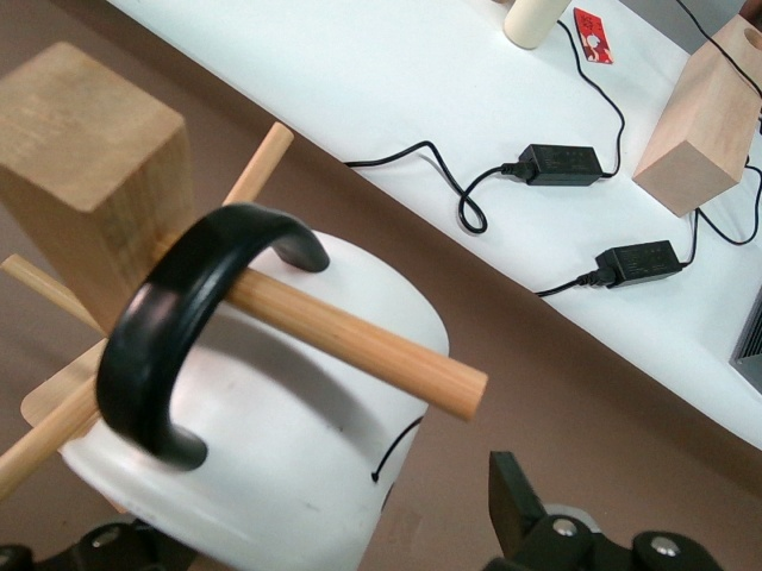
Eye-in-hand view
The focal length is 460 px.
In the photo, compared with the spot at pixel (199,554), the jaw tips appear higher.
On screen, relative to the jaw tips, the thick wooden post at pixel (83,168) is higher.
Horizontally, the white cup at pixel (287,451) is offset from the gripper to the left.
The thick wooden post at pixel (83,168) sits 12.8 cm from the gripper's fingertips.
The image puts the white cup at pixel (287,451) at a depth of 11.2 cm.
